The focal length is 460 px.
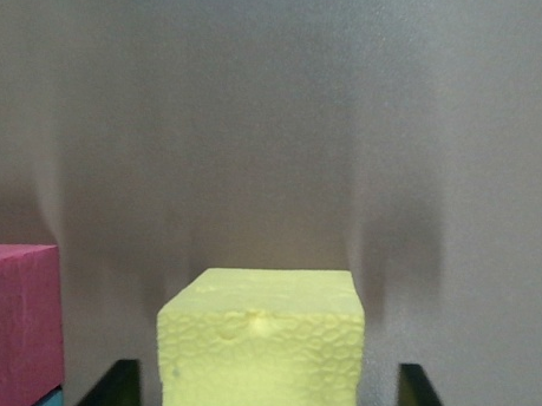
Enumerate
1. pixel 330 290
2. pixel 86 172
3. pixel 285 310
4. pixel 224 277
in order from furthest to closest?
1. pixel 86 172
2. pixel 224 277
3. pixel 330 290
4. pixel 285 310

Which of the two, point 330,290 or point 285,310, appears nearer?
point 285,310

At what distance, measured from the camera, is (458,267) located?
18.1cm

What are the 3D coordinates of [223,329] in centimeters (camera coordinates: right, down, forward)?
(-1.3, 3.5, 12.5)

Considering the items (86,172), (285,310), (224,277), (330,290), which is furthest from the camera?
(86,172)

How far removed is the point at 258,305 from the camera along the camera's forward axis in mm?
131

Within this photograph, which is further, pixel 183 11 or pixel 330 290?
pixel 183 11

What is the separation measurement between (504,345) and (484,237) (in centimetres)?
4.5

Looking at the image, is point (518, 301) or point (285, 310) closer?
point (285, 310)

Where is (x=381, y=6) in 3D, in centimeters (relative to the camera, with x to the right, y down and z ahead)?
(4.4, -7.8, 18.0)

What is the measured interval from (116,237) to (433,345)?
0.14 metres

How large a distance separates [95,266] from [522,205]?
0.18 m

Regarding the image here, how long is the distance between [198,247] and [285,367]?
0.08 metres

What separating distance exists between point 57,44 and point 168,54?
1.82 inches

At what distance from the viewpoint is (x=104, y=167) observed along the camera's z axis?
19.4 cm

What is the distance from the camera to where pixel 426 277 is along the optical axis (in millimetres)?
182

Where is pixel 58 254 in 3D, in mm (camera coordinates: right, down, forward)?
(-89, 22, 197)

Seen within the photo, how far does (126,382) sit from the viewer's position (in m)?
0.14

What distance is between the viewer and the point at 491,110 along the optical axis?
0.581ft

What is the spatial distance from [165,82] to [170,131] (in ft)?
0.07

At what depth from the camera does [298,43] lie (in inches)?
7.23

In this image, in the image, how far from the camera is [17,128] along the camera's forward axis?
0.645 feet

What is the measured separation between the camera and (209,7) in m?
0.19
